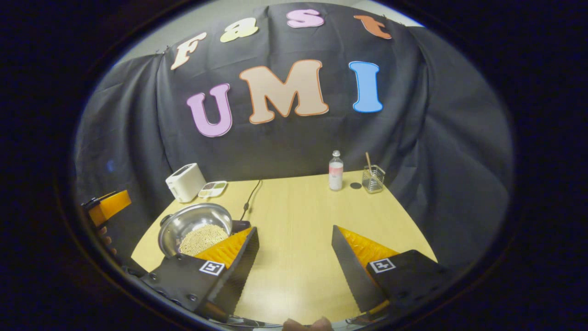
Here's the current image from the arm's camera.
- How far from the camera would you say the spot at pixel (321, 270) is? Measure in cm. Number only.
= 30.1
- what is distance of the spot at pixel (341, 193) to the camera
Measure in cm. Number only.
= 62.3
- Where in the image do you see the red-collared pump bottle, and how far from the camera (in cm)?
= not in the image
